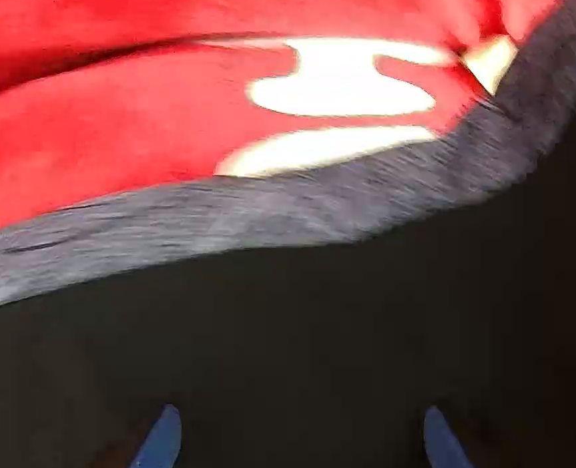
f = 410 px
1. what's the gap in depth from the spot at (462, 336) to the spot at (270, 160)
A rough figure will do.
41 millimetres
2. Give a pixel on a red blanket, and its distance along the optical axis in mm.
(97, 8), 162 millimetres
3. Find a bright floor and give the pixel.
not in view
